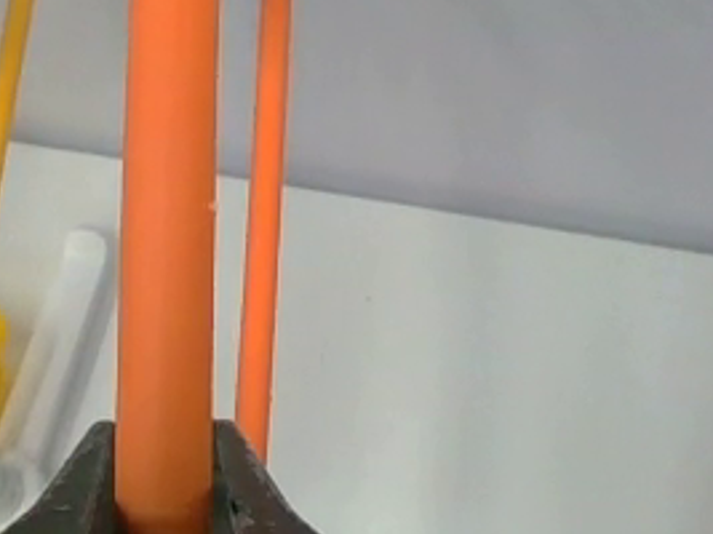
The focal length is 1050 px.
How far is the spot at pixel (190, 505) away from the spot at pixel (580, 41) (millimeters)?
504 mm

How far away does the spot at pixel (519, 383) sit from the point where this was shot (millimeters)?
643 mm

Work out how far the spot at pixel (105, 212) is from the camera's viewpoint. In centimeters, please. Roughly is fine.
69 cm

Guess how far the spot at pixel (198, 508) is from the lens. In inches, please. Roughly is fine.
4 in

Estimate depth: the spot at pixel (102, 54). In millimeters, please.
639 mm

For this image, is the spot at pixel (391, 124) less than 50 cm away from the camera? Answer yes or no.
no

